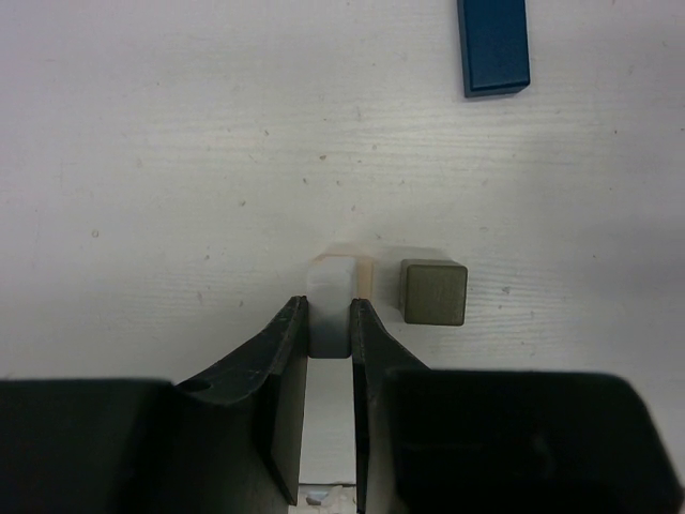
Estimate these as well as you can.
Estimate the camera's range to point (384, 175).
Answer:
Roughly 22 cm
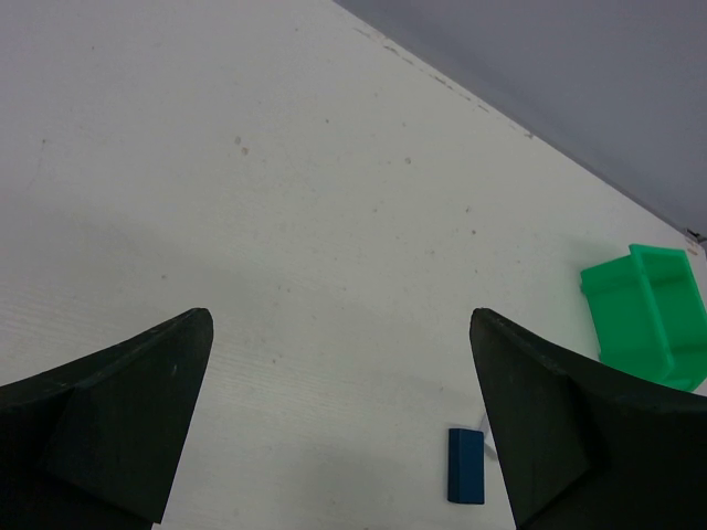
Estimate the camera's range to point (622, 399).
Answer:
Roughly 7 cm
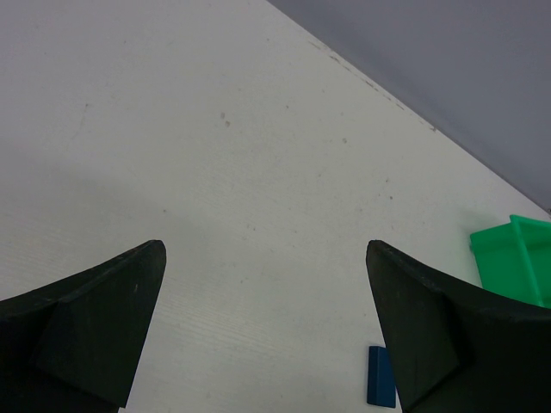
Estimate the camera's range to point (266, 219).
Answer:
Roughly 38 cm
